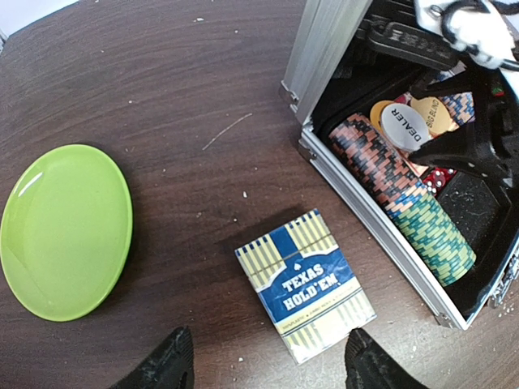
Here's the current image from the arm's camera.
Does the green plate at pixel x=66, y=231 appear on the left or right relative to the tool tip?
left
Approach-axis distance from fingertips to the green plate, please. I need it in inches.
3.9
